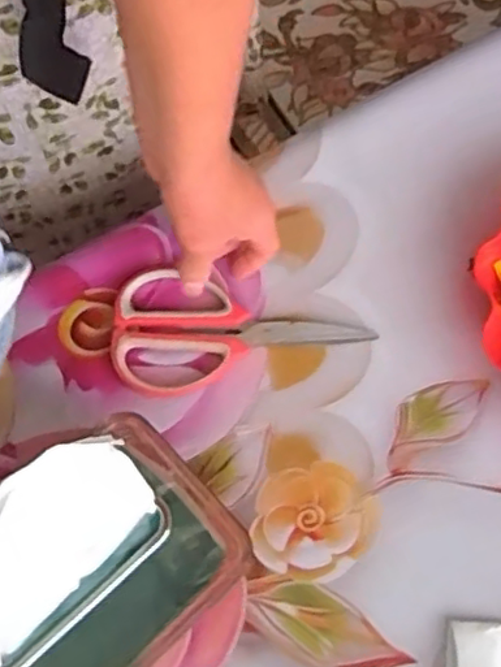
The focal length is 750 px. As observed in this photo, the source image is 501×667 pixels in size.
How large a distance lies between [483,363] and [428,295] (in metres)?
0.064

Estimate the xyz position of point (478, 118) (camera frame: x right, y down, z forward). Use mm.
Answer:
(182, -171, 599)

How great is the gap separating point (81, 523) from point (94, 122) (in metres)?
0.370

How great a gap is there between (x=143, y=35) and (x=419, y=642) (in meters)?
0.389

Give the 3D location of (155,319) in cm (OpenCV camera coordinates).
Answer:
(-6.8, -1.0, 53.6)

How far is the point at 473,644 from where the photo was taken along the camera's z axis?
1.514 feet

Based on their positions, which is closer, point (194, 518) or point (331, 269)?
point (194, 518)

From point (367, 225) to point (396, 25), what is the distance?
28.15 inches

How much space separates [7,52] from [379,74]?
0.744m

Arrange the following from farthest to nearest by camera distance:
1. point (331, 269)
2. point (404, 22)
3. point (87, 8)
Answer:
1. point (404, 22)
2. point (331, 269)
3. point (87, 8)

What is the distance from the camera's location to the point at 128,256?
56.3 centimetres

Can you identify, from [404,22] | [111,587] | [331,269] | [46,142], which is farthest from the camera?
[404,22]

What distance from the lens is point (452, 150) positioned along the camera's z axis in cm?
59.1

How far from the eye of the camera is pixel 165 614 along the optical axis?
1.310ft

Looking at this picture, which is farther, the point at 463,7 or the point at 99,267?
the point at 463,7

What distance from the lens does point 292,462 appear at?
1.673 ft

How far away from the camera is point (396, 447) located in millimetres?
513

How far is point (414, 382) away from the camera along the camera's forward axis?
0.524m

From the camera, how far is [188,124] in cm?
39.0

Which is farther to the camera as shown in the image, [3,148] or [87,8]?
[3,148]

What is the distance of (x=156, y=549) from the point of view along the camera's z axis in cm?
41.1

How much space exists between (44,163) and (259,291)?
239 mm

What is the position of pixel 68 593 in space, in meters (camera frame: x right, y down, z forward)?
(-0.097, 0.139, 0.399)
